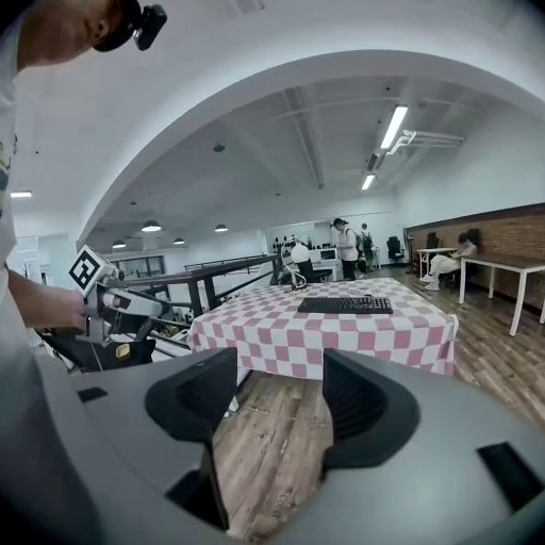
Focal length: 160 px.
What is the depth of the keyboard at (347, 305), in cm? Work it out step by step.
True size ≈ 43.0 cm
Opposite edges: (300, 305), (391, 305)
Apparent size = 391 - 300 = 91 px
Distance = focal length × true size / apparent size = 160 × 43.0 / 91 = 75.6 cm
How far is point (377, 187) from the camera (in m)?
5.399
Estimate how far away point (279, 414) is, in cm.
88.1
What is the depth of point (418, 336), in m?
0.473
